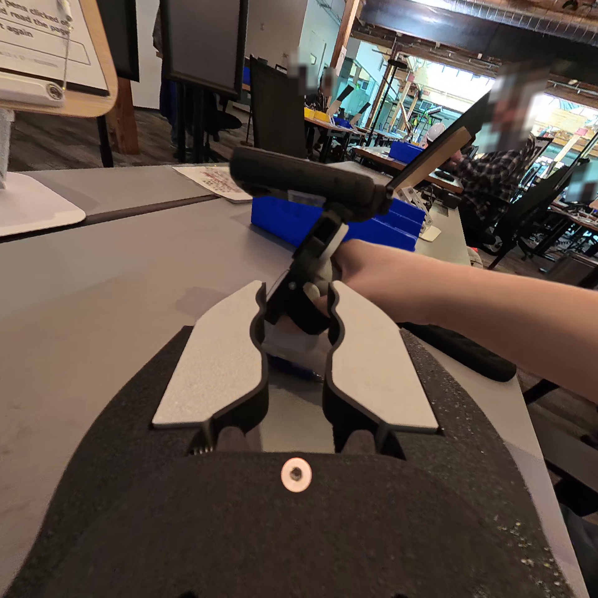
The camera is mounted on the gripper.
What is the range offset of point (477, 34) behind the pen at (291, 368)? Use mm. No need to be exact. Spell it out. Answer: Three thousand nine hundred twenty-four millimetres.
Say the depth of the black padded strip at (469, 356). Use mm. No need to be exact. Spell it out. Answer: Three hundred twenty-five millimetres.
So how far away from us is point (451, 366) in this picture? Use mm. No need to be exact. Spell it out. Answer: Three hundred twenty-one millimetres.
